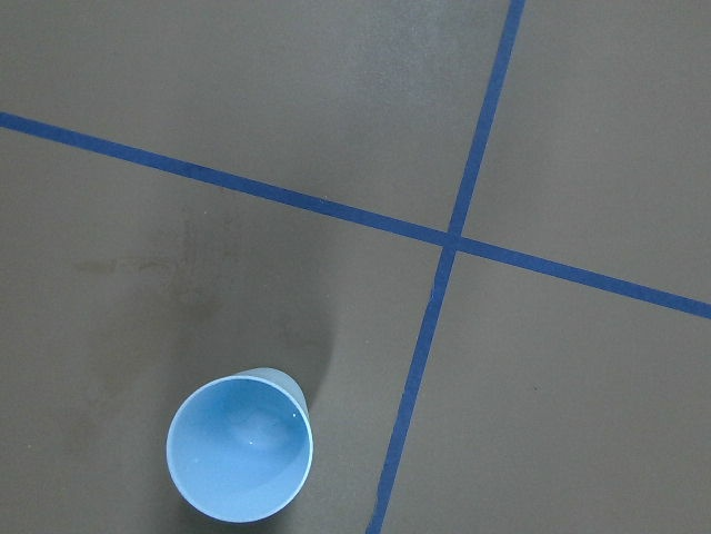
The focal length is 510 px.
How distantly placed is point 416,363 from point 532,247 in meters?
0.114

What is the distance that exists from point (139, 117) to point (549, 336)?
1.047 feet

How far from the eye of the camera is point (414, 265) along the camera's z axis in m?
0.353

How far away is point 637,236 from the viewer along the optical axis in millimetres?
356

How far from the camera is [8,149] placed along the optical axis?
34.8 cm

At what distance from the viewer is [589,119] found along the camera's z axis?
1.167ft

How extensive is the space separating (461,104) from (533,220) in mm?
95

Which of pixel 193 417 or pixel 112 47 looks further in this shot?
pixel 112 47

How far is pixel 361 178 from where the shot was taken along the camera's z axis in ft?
1.156

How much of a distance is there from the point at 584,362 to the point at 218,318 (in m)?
0.255

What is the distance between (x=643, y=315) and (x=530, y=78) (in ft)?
0.599

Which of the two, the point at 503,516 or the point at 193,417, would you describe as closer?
the point at 193,417

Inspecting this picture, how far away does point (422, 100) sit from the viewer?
0.353 metres

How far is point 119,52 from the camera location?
0.349 metres

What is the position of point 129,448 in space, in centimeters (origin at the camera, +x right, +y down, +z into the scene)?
(-15.4, 12.5, 34.8)

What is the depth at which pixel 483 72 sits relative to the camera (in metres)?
0.354

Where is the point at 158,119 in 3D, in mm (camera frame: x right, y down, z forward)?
(-135, -99, 350)

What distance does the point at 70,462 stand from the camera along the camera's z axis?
13.68 inches

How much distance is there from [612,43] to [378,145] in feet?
0.586

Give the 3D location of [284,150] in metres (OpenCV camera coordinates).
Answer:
(-0.049, -0.078, 0.351)
